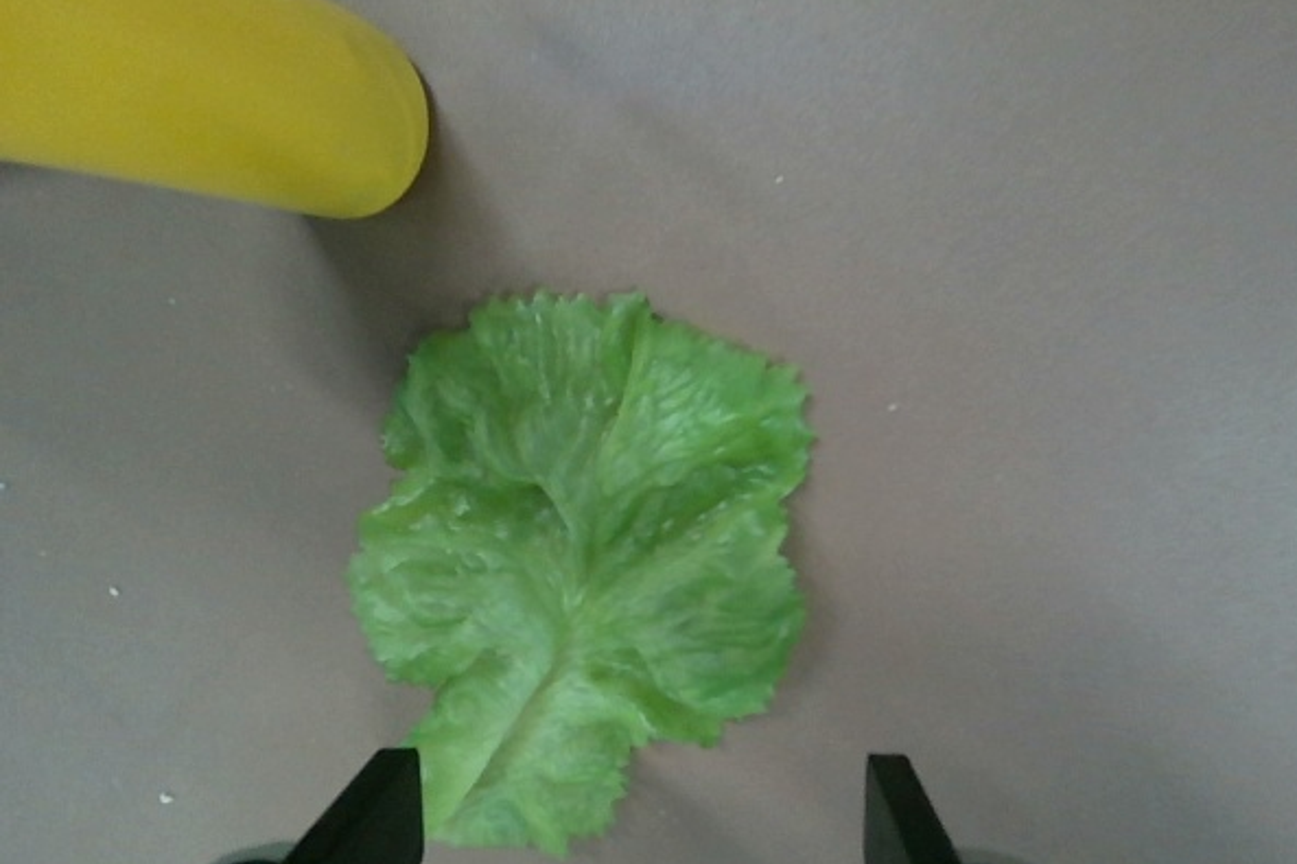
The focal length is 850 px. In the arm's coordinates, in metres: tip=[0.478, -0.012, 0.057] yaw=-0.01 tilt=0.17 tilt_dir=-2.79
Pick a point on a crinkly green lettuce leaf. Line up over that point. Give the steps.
Crinkly green lettuce leaf: at (571, 567)
Going straight down, the gripper lands at: (691, 675)
Offset right in the picture ~ -0.030 m
Offset up in the picture ~ 0.027 m
Picture right, in the arm's axes = (cos(yaw), sin(yaw)) = (cos(-0.01), sin(-0.01)) = (1.000, -0.010)
Picture up, in the arm's axes = (-sin(yaw), cos(yaw)) = (0.010, 1.000)
Move = offset right * picture right + offset up * picture up = -0.030 * (1.000, -0.010) + 0.027 * (0.010, 1.000) = (-0.030, 0.027) m
Target = tip + move = (0.478, -0.012) + (-0.030, 0.027) = (0.448, 0.015) m
Length of the move = sqrt((-0.030)**2 + 0.027**2) = 0.040 m
Lined up already (within 0.02 m)? 0.040 >= 0.02, so no
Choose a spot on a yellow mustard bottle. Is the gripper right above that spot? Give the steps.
Yellow mustard bottle: at (171, 64)
Going straight down, the gripper lands at: (691, 675)
Offset right in the picture ~ -0.073 m
Offset up in the picture ~ 0.129 m
Picture right, in the arm's axes = (cos(yaw), sin(yaw)) = (cos(-0.01), sin(-0.01)) = (1.000, -0.010)
Picture up, in the arm's axes = (-sin(yaw), cos(yaw)) = (0.010, 1.000)
Move = offset right * picture right + offset up * picture up = -0.073 * (1.000, -0.010) + 0.129 * (0.010, 1.000) = (-0.072, 0.130) m
Target = tip + move = (0.478, -0.012) + (-0.072, 0.130) = (0.406, 0.118) m
Length of the move = sqrt((-0.072)**2 + 0.130**2) = 0.149 m
Lined up (within 0.02 m)? 0.149 >= 0.02, so no
